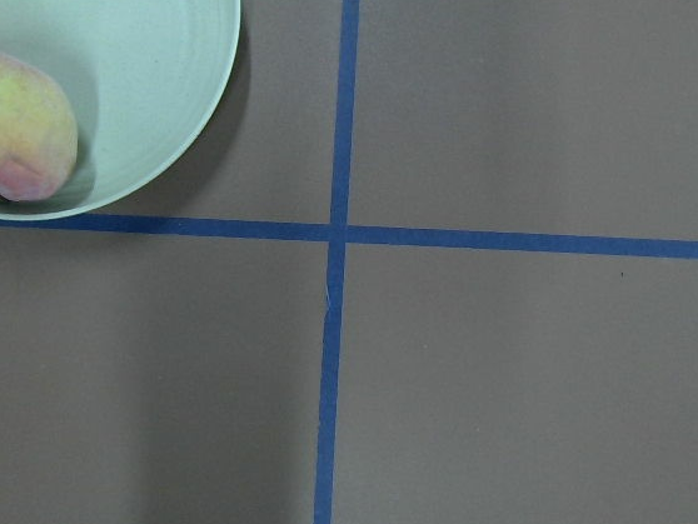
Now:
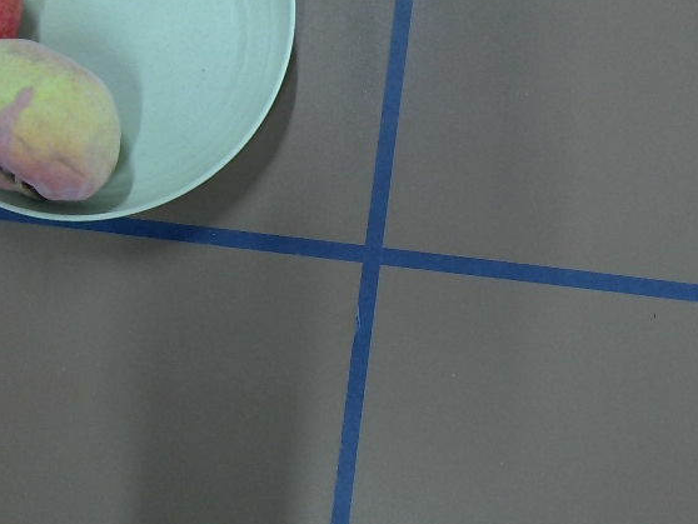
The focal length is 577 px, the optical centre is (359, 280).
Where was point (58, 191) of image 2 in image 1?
[18, 192]
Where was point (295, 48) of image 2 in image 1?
[245, 32]
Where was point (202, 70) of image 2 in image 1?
[154, 61]
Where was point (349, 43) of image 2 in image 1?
[300, 23]
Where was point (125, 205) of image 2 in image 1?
[88, 201]
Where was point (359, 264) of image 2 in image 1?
[325, 243]
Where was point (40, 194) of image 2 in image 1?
[2, 196]
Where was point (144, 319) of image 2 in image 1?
[117, 312]
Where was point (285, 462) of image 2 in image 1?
[266, 442]
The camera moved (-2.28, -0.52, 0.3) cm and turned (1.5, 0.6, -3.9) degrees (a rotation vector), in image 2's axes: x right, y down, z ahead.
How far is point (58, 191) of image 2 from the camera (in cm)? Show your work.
In image 1: (18, 192)
Lens distortion: small
Without the rotation = (18, 192) rotated by (-1.5, -0.6, 3.9) degrees = (18, 184)
Parallax in x = 18 - 58 = -40 px
Pixels from centre = 18 - 359 = -341 px
Depth = (focal length · move right - pixels from centre · move ahead) / parallax = (577 · (-2.28) - (-341) · 0.3) / (-40) = (-1315.56 - (-102.3)) / (-40) = -1213.26 / (-40) = 30.3 cm
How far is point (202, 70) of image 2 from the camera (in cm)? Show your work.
In image 1: (154, 61)
Lens distortion: small
Without the rotation = (154, 61) rotated by (-1.5, -0.6, 3.9) degrees = (164, 64)
Parallax in x = 164 - 202 = -38 px
Pixels from centre = 164 - 359 = -195 px
Depth = (focal length · move right - pixels from centre · move ahead) / parallax = (577 · (-2.28) - (-195) · 0.3) / (-38) = (-1315.56 - (-58.5)) / (-38) = -1257.06 / (-38) = 33.1 cm
